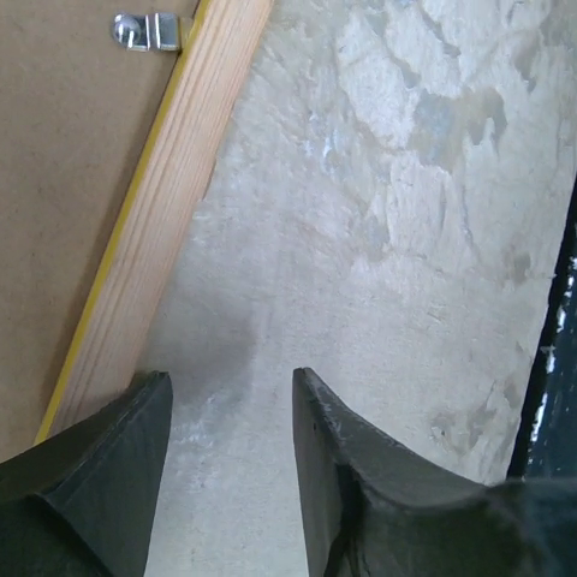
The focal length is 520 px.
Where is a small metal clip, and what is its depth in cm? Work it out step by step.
Position in the image: (146, 33)
Endpoints: (113, 32), (180, 32)
Size in the image = 180 - 113 = 67 px
Physical size ~ 1.7 cm
Distance from the camera = focal length * physical size / size in the image = 520 * 1.7 / 67 = 13.2 cm
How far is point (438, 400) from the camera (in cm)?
20.8
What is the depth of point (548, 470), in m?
0.247
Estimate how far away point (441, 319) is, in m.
0.200
